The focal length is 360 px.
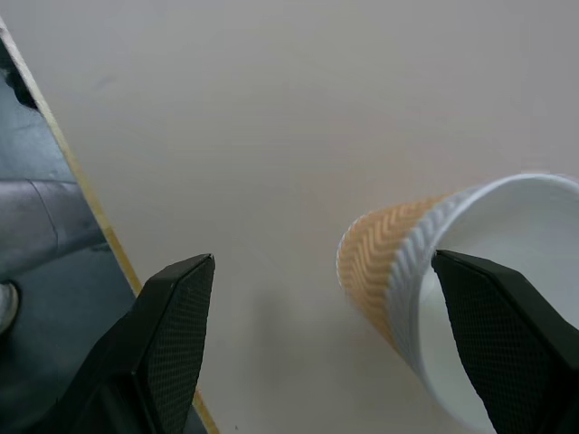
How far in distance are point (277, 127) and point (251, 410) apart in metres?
0.141

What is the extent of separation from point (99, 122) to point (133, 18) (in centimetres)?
5.0

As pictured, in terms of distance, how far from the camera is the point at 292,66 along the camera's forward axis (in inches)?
7.04

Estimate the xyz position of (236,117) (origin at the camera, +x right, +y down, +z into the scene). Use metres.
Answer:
(-0.024, -0.047, 0.174)

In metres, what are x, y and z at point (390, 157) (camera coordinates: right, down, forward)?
(0.056, -0.031, 0.191)

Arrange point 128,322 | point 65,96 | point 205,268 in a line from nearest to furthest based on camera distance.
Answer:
point 128,322
point 205,268
point 65,96

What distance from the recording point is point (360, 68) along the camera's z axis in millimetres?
187

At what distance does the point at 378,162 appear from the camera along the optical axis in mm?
190

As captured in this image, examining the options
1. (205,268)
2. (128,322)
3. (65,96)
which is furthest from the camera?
(65,96)

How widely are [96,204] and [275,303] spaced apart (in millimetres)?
96

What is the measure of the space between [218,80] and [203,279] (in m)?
0.113

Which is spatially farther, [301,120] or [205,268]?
[301,120]

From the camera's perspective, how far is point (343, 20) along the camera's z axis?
7.24 inches

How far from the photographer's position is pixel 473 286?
0.082 metres

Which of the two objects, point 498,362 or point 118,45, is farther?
point 118,45

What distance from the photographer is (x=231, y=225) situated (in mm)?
174

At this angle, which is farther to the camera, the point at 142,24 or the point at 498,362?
the point at 142,24

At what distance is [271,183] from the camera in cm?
17.8

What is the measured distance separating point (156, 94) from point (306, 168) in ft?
0.261

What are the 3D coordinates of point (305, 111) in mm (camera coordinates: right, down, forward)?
(10, -52, 181)

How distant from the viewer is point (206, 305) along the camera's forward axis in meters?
0.097

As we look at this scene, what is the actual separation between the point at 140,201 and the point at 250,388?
10.5cm

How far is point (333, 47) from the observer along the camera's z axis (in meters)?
0.183
